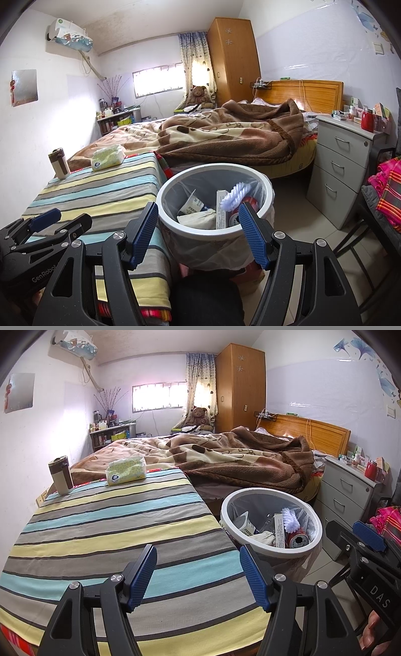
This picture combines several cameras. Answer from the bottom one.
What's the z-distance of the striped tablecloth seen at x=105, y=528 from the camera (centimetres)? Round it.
27 cm
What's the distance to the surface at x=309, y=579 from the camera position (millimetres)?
606 mm
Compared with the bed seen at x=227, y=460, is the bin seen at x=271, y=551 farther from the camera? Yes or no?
no
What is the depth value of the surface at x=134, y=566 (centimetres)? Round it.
8 cm
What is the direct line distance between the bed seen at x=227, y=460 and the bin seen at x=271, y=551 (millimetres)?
672 mm
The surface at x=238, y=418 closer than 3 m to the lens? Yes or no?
yes
